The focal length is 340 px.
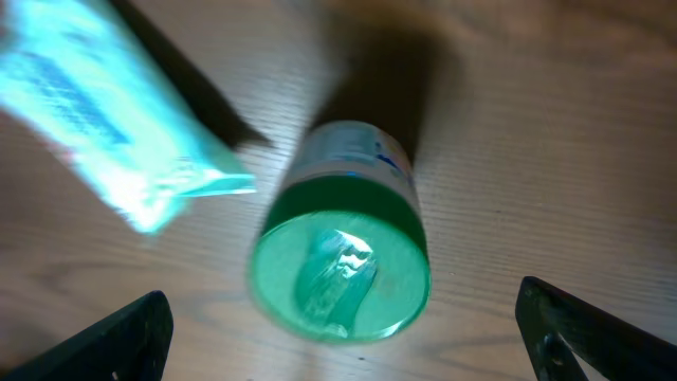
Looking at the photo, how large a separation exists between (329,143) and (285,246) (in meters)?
0.055

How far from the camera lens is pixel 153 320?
0.090 metres

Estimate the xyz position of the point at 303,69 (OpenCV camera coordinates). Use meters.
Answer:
(-0.016, -0.059, 0.170)

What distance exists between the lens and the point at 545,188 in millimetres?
188

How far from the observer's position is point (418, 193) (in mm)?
198

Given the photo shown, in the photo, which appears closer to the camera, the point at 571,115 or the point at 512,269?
the point at 571,115

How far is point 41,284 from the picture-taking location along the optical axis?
27.7 cm

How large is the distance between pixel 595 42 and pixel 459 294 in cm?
16.3

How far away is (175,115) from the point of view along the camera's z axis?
165 millimetres

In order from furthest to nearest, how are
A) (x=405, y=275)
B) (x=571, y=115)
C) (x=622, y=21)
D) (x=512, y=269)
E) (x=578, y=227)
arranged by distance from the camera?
1. (x=512, y=269)
2. (x=578, y=227)
3. (x=571, y=115)
4. (x=622, y=21)
5. (x=405, y=275)

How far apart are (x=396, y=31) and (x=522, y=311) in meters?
0.126

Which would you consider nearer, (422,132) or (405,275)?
(405,275)

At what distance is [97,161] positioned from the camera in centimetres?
16.9

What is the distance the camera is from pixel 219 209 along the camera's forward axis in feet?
0.719

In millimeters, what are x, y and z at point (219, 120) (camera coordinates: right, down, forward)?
(-64, -38, 188)

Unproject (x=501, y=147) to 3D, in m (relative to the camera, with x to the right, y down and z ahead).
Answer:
(0.087, -0.022, 0.179)

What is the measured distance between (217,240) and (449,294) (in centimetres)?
16.3

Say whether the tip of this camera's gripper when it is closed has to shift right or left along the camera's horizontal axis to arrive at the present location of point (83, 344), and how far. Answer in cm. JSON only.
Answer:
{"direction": "left", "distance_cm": 5.1}

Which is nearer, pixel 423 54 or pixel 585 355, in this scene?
pixel 585 355

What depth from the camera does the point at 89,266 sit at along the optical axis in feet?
0.852

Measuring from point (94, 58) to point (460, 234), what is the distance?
0.693 ft

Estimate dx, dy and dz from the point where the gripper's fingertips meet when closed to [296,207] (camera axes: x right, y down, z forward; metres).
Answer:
(-0.013, -0.028, 0.021)

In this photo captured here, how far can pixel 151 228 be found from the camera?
196 mm

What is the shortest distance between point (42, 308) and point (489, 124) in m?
0.377

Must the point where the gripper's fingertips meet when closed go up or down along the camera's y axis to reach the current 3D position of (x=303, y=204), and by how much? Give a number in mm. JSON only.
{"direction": "up", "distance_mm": 30}

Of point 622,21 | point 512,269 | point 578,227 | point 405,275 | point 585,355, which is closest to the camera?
point 585,355

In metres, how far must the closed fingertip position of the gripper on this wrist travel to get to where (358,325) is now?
0.041
